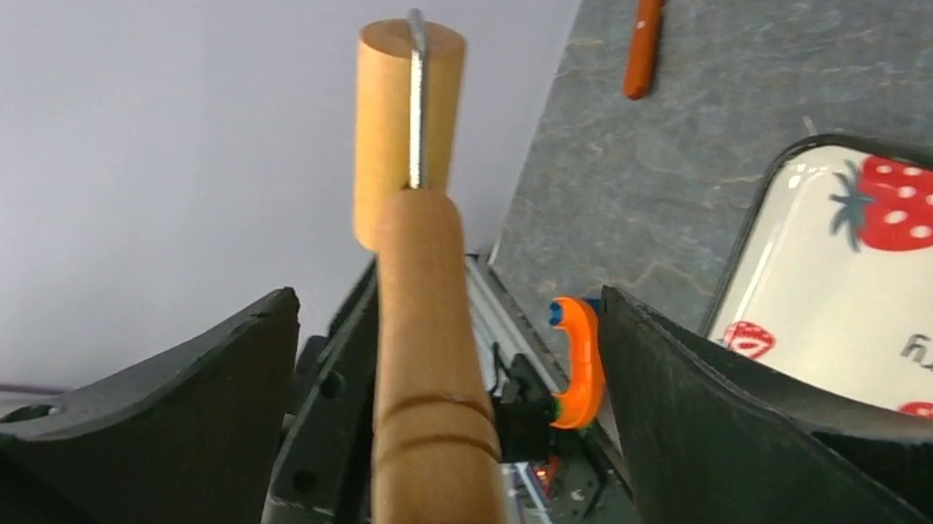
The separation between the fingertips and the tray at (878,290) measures thirty-four centimetres.
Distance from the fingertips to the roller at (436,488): five centimetres.
